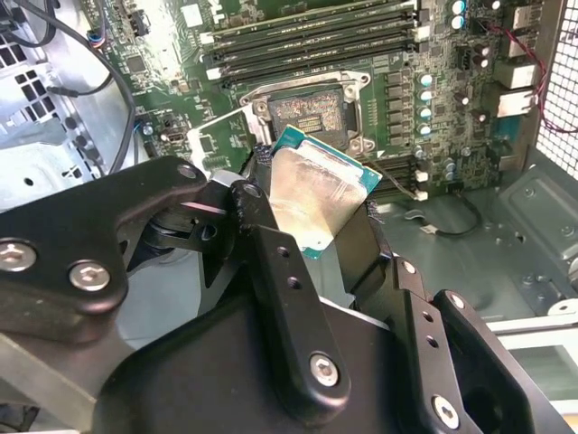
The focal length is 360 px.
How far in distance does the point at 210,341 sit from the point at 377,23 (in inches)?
10.03

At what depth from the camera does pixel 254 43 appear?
10.12 inches

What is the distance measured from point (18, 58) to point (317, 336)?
0.319 meters

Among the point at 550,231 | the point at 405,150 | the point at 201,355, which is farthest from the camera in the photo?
the point at 405,150

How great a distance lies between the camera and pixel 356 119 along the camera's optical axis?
290mm

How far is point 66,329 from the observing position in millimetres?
57

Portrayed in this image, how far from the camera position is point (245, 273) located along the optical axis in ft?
0.286

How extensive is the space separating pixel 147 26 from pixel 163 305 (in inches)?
8.27

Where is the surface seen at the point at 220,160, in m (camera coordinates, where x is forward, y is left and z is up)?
(0.316, 0.058, 0.048)

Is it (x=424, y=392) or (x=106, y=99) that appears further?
(x=106, y=99)

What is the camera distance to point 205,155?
0.312 metres

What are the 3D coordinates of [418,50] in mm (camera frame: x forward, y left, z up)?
(243, -90, 113)

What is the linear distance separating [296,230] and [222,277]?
5.5cm

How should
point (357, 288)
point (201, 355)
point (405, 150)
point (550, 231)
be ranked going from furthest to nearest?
point (405, 150) > point (550, 231) > point (357, 288) > point (201, 355)

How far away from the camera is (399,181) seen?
0.322 metres

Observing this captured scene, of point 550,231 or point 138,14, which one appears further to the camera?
point 138,14

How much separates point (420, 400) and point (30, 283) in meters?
0.070

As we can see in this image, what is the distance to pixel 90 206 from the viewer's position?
0.075m

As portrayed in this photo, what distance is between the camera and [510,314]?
224 millimetres

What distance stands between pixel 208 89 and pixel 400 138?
6.30 inches

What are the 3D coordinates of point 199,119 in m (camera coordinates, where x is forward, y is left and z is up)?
(0.295, 0.072, 0.079)

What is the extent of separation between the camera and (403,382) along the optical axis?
0.074 m

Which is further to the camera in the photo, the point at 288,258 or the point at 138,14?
the point at 138,14
